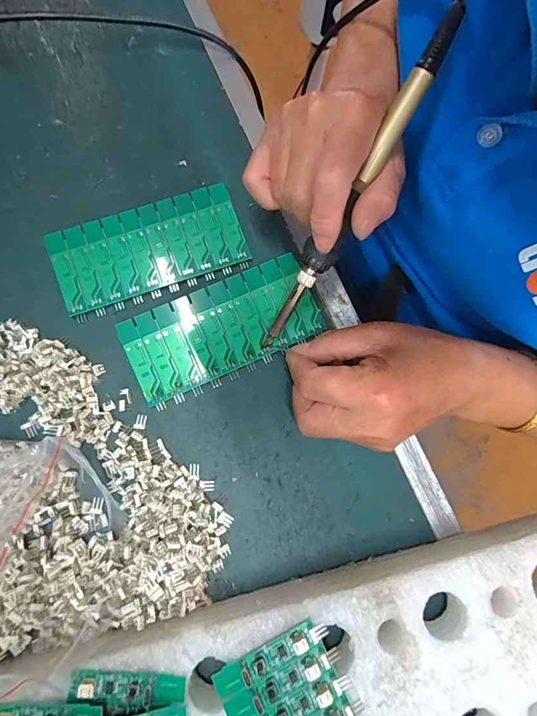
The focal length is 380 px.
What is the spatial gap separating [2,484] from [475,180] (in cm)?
35.1

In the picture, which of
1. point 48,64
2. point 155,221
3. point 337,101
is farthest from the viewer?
point 48,64

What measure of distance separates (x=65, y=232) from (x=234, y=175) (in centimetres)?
13.7

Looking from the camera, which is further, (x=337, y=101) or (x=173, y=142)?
(x=173, y=142)

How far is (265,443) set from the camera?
0.886 feet

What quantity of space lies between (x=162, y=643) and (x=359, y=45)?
410 mm

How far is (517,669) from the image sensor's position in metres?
0.220

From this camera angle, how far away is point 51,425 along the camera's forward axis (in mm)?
255

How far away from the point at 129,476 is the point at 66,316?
0.408 feet

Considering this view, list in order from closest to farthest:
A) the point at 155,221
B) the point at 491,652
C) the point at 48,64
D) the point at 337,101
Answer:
1. the point at 337,101
2. the point at 491,652
3. the point at 155,221
4. the point at 48,64

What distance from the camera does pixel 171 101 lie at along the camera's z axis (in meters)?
0.312

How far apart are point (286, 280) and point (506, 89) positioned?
6.37 inches

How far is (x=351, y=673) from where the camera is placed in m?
0.216

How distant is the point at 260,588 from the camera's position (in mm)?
253

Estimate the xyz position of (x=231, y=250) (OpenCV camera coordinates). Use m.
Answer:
(-0.028, -0.082, 0.286)

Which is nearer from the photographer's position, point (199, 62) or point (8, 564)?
point (8, 564)

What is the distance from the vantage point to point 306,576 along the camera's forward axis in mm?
253

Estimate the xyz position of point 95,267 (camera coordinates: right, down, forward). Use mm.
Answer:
(-127, -67, 275)

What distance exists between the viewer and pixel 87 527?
0.812 feet

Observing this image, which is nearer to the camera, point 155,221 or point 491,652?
point 491,652

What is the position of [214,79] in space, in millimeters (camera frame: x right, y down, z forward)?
(-46, -236, 314)

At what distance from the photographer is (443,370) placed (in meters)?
0.224

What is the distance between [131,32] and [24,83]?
0.100m
